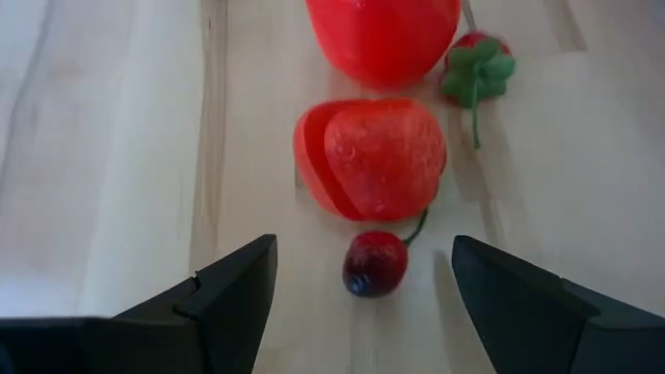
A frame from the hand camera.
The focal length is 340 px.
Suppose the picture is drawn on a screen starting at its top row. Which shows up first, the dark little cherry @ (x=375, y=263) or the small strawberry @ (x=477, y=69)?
the small strawberry
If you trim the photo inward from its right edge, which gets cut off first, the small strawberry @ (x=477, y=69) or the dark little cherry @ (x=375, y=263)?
the small strawberry
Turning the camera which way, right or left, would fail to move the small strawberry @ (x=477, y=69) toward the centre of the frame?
left
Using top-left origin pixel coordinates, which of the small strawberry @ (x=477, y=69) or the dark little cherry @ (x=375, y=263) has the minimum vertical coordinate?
the small strawberry
